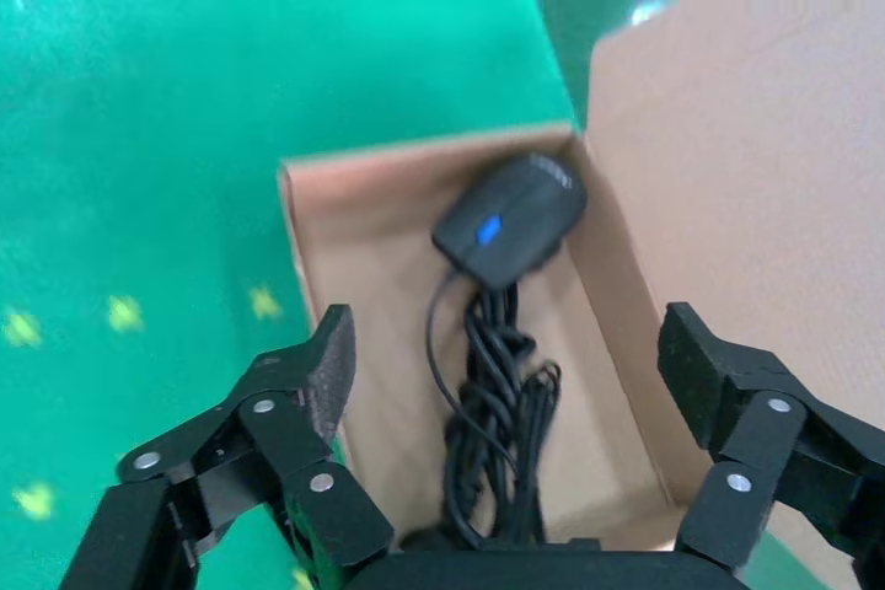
To grasp the mouse, the gripper must open about 6cm.
The object referred to as the mouse is roughly 9cm long.
